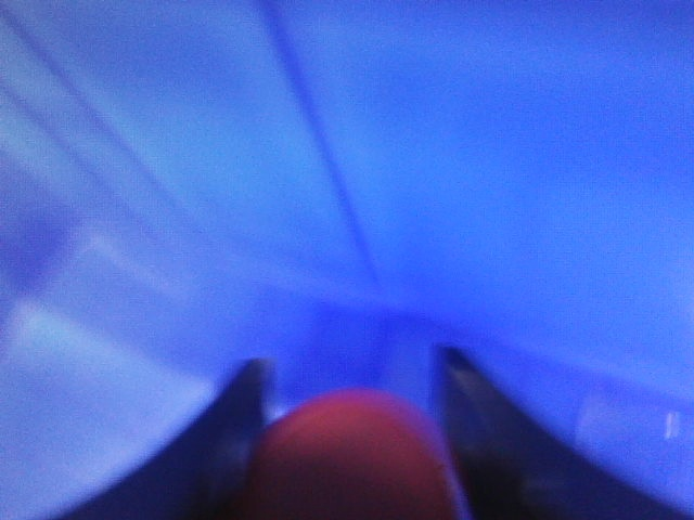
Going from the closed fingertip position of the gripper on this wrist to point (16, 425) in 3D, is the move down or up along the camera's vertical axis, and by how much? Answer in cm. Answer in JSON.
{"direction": "down", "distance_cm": 2.8}

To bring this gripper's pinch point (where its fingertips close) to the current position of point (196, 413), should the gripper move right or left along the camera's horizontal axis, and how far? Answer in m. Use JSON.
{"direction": "left", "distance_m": 0.027}

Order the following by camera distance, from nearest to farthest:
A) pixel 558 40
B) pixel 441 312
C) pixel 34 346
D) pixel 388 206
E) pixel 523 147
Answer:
pixel 558 40
pixel 523 147
pixel 388 206
pixel 441 312
pixel 34 346

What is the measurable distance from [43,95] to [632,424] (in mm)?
183

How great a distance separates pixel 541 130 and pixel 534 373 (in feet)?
0.316

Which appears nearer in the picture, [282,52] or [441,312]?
[282,52]

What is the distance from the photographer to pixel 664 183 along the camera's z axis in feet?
0.279

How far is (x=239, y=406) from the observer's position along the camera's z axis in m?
0.108

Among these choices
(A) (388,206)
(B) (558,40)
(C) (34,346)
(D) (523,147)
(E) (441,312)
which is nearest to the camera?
(B) (558,40)

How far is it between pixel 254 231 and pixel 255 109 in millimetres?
68

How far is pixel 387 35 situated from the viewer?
80 mm

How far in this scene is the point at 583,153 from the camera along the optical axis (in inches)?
3.37

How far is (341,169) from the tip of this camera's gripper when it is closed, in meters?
0.049

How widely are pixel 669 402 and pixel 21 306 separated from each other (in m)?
0.219

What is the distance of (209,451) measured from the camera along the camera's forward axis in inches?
3.58

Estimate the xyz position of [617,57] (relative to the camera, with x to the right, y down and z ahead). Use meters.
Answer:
(0.035, -0.024, 0.069)

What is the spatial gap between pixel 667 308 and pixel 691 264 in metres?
0.022

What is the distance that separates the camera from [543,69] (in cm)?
7.4

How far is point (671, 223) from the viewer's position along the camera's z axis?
0.093 m

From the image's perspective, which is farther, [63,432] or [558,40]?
[63,432]

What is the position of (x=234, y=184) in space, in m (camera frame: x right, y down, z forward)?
(-0.030, -0.017, 0.147)

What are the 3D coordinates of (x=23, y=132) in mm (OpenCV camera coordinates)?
(-99, -36, 167)

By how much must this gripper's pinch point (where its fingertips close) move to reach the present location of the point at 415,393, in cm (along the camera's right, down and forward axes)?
(1.9, 1.3, 4.8)

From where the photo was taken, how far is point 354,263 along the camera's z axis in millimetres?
168

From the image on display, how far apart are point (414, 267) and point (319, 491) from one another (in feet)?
0.248

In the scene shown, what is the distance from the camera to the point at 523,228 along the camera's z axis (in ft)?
0.367

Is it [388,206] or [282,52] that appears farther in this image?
[388,206]
